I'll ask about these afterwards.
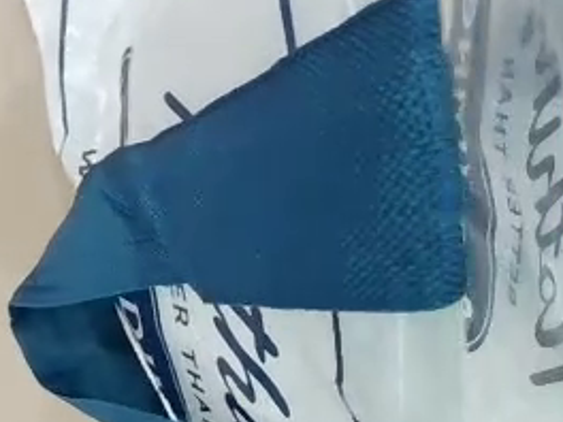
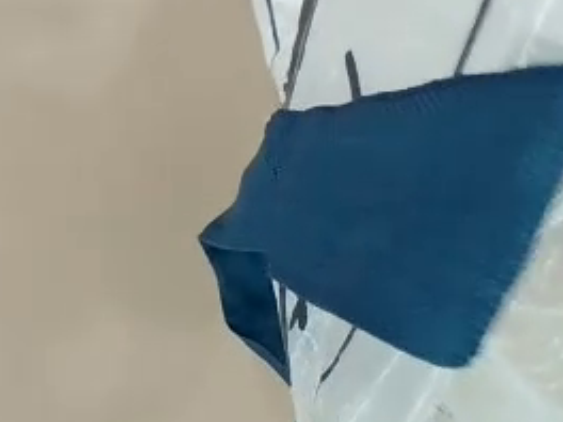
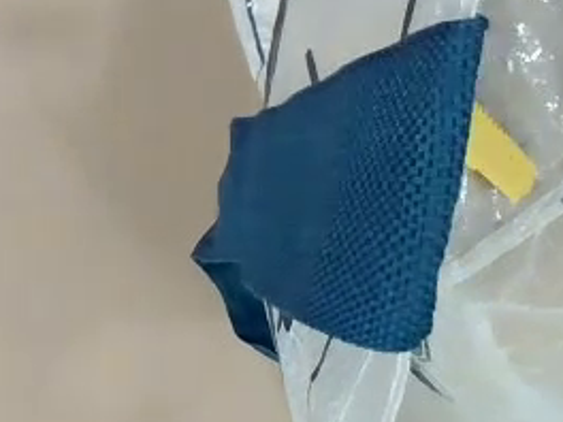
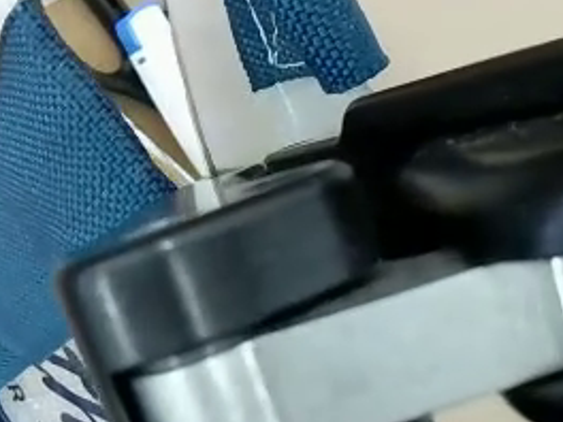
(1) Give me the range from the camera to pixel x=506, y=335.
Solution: 58 mm
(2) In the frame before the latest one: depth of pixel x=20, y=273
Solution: 361 mm
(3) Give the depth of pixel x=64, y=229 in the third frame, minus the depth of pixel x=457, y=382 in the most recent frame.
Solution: 301 mm
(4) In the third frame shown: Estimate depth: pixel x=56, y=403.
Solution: 380 mm
